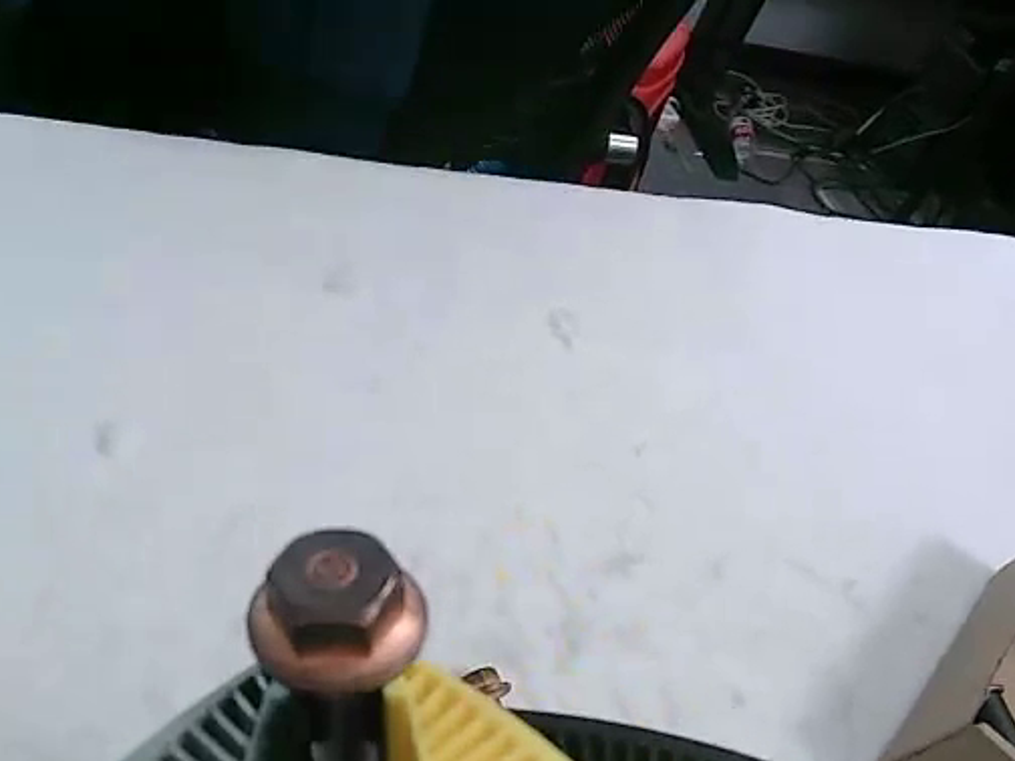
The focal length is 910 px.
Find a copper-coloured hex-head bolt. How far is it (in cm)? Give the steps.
Position in the image: (335, 615)
Edges: (276, 676), (394, 557)
Size in the image = sqrt((394 - 276)**2 + (676 - 557)**2) = 168 px
Real size ~ 2.2 cm
Depth = focal length * real size / size in the image = 910 * 2.2 / 168 = 11.9 cm
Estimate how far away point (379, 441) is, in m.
0.393
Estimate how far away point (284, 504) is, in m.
0.366
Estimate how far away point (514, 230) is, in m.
0.493
